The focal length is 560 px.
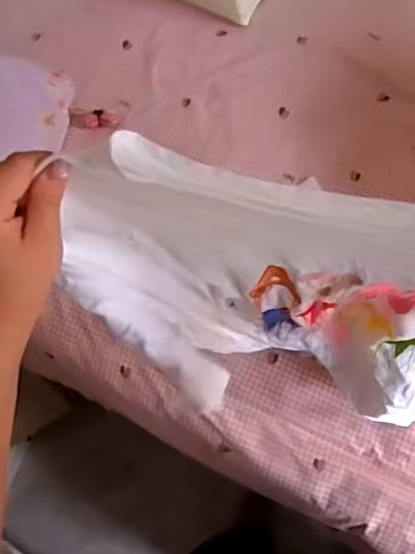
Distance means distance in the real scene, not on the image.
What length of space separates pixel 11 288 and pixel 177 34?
2.609ft

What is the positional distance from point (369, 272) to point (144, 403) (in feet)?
1.776

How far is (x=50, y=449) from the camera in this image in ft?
4.259

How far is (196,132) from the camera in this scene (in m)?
0.942

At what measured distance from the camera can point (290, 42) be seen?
987 millimetres

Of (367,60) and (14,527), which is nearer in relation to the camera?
(367,60)

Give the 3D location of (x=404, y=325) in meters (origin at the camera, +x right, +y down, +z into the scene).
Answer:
(0.167, 0.041, 0.451)

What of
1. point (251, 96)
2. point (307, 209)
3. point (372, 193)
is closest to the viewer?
point (307, 209)

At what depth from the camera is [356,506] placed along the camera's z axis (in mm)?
716

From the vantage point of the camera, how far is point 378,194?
85.7 centimetres

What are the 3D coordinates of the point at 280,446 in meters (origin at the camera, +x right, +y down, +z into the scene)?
(0.102, 0.236, 0.753)

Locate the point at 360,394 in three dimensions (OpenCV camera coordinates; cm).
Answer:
(18.0, 13.8, 62.6)

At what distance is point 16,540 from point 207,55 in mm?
1080

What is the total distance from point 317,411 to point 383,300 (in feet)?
1.188

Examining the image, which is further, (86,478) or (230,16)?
(86,478)

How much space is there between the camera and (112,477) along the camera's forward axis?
1299 mm

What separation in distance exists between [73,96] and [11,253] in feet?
2.346

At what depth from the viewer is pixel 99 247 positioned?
43.1 cm

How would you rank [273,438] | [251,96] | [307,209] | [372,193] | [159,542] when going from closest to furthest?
[307,209] < [273,438] < [372,193] < [251,96] < [159,542]

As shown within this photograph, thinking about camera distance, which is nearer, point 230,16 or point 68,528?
point 230,16

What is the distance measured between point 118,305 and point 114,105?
618 millimetres

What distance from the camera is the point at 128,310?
0.454 metres

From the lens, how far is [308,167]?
893 mm
